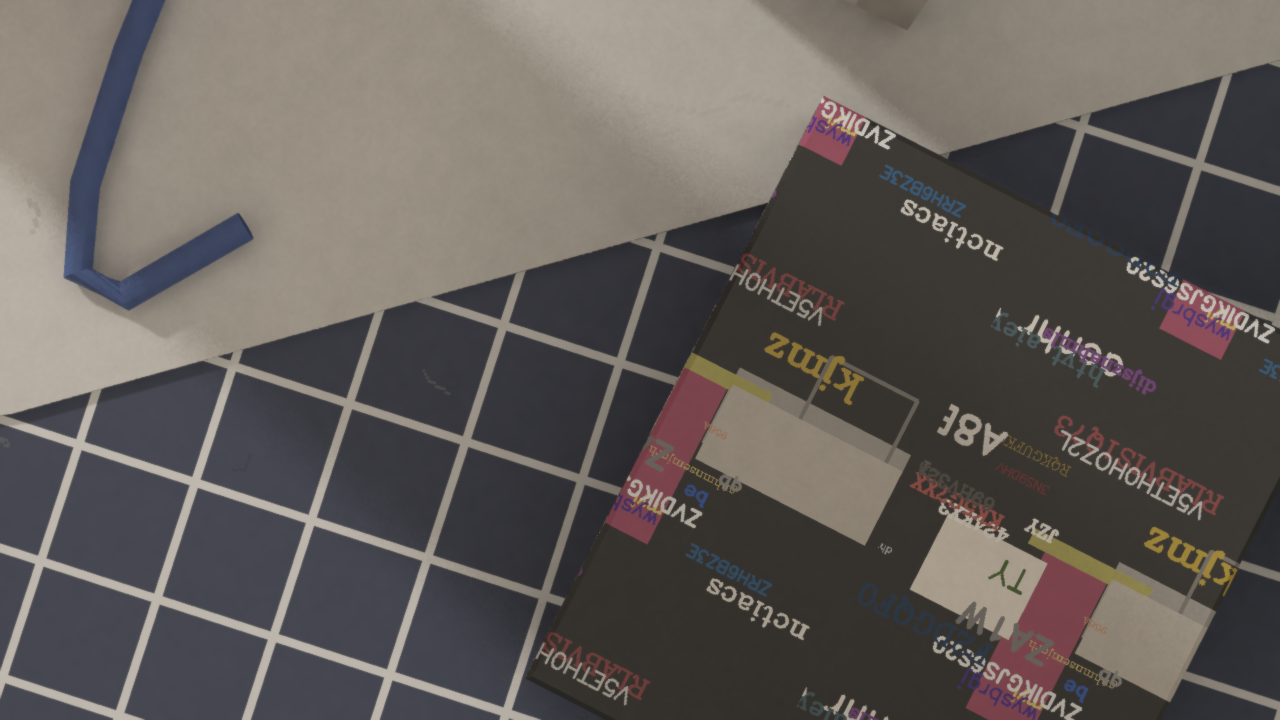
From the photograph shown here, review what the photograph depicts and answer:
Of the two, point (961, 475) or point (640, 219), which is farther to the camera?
point (640, 219)

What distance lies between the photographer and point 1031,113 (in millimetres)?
388

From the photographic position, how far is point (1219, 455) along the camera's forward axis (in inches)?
14.14

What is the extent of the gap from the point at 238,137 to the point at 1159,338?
0.136 metres

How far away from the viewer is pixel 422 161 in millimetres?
388

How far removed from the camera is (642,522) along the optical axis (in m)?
0.359

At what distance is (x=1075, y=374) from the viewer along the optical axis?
359 mm

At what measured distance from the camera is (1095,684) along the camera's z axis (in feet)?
1.177

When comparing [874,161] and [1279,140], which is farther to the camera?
[1279,140]

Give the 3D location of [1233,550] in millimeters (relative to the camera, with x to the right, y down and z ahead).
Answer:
(80, 26, 359)

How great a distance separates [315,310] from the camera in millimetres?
388

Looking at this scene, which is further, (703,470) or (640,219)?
(640,219)

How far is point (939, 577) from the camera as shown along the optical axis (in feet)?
1.178

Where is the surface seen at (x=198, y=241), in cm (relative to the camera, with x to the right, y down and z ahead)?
(-6.4, -1.7, 38.4)

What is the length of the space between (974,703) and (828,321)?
55mm

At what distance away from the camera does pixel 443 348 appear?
389 mm

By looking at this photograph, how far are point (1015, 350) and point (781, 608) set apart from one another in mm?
47

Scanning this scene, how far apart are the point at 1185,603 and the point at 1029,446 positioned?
0.098 ft

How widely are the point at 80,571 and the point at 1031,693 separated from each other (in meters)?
0.139

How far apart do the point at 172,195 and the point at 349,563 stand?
2.35 inches

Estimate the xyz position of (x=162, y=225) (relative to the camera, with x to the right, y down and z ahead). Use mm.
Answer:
(-70, -20, 388)
